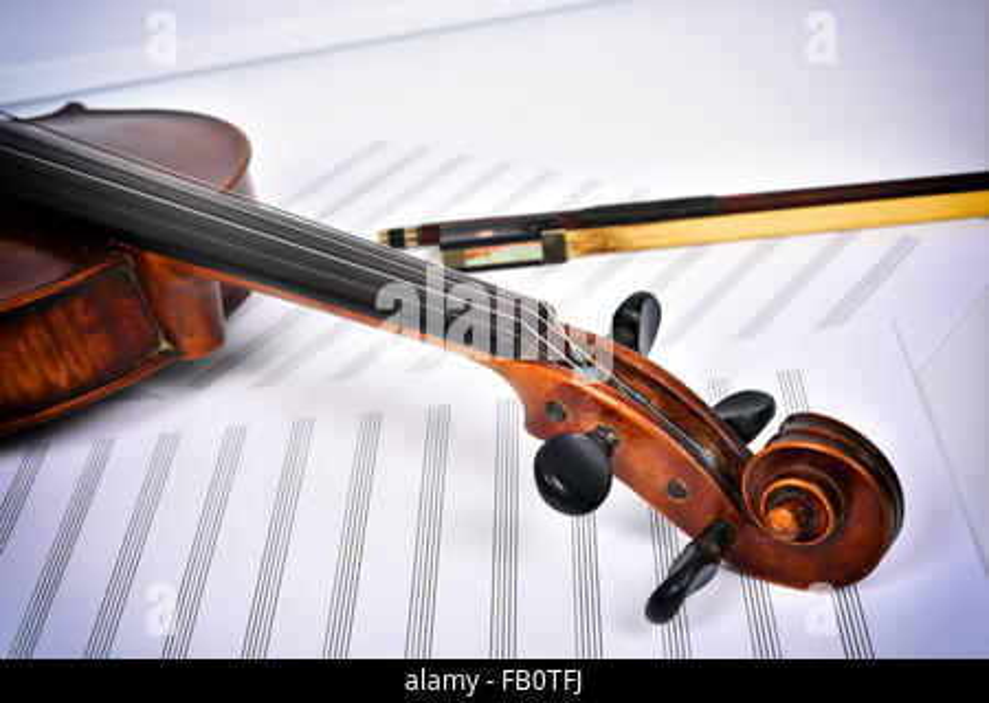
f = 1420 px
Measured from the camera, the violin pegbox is 36.3 centimeters away.
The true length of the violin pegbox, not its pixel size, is 11.1 centimeters.
